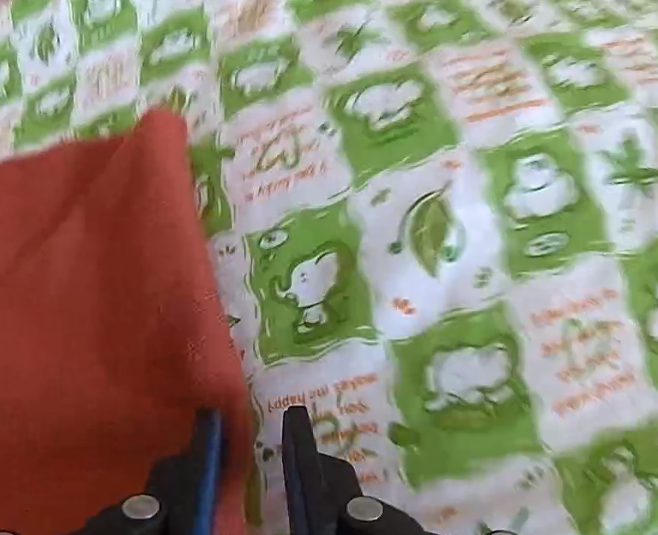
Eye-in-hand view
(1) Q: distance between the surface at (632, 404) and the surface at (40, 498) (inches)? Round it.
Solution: 7 in.
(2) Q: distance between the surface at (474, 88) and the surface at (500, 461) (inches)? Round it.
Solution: 5 in.
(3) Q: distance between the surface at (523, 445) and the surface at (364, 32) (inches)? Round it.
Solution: 7 in.
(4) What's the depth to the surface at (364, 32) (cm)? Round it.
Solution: 18 cm.
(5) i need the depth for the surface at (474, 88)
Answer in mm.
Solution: 155 mm.
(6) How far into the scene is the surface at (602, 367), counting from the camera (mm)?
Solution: 117 mm.
